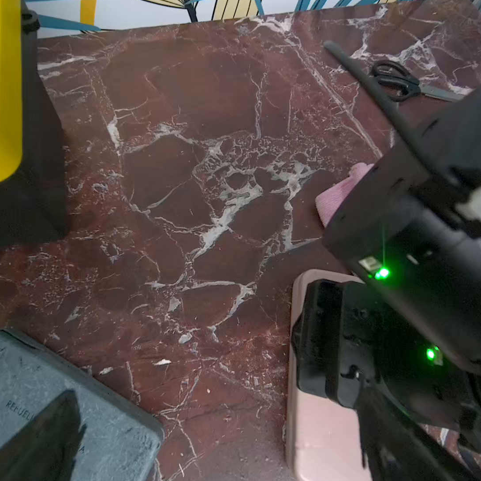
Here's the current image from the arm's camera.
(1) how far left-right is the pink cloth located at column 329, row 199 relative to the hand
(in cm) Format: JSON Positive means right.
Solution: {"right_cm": 12}
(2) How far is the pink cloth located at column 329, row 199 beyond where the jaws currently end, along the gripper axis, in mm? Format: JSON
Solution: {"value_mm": 249}
